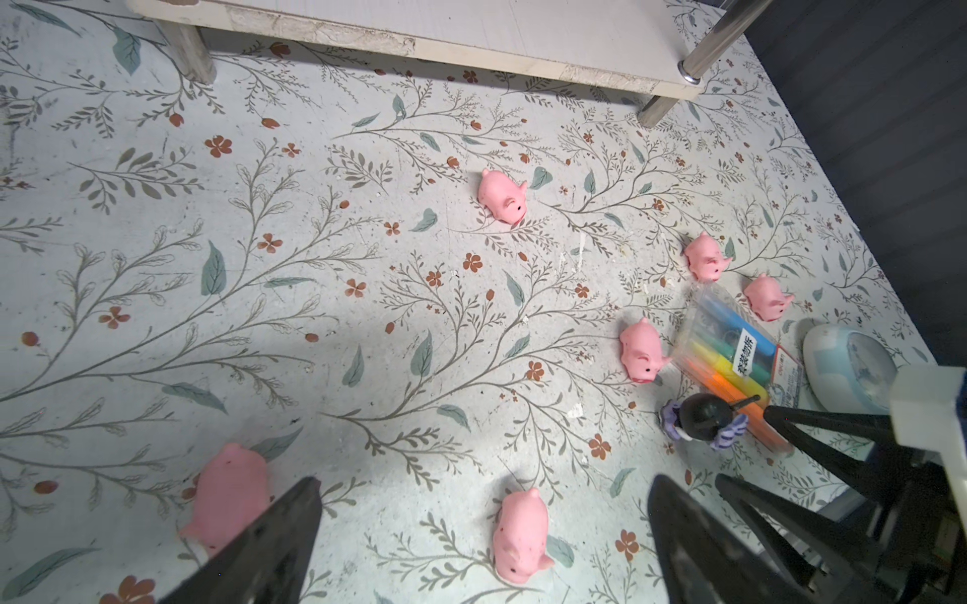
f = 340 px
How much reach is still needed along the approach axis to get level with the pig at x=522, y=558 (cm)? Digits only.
5

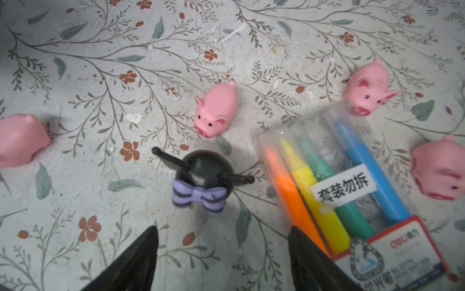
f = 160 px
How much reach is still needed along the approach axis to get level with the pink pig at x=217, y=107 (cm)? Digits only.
7

